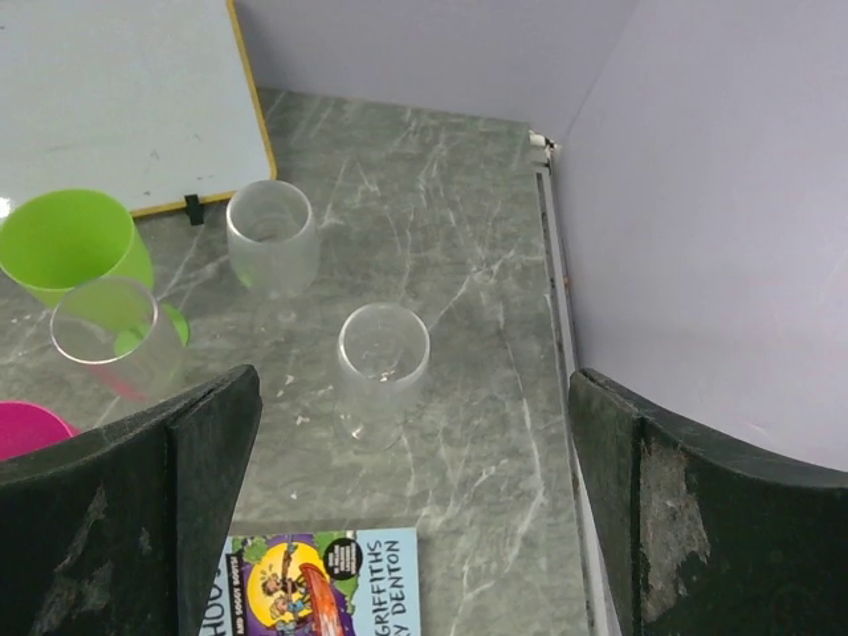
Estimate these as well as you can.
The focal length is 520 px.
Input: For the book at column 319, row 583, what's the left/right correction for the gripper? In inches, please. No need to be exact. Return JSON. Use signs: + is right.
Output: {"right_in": -3}
